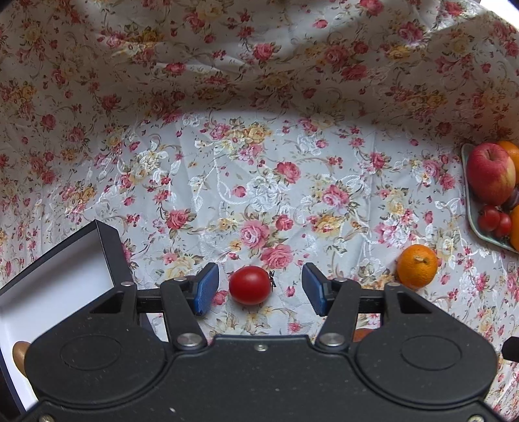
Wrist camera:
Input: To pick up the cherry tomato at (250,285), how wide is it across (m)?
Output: 0.038 metres
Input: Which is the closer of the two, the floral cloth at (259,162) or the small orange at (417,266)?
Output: the small orange
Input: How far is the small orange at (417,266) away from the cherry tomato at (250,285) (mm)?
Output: 149 millimetres
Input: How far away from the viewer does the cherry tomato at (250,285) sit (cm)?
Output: 18.9 centimetres
